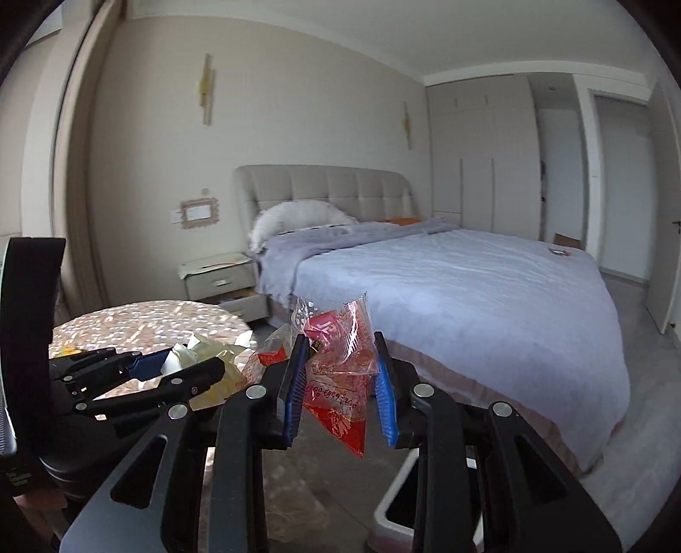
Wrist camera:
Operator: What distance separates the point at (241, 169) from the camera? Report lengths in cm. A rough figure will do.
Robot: Looks like 162 cm.
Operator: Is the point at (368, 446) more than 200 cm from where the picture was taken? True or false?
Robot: False
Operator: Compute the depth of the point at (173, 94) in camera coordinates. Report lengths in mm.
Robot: It's about 1177 mm away.
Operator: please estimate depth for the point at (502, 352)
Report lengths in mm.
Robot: Its depth is about 522 mm.
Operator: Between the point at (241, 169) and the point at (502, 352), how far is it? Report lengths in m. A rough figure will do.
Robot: That's roughly 1.81 m.
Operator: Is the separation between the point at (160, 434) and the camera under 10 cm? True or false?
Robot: True
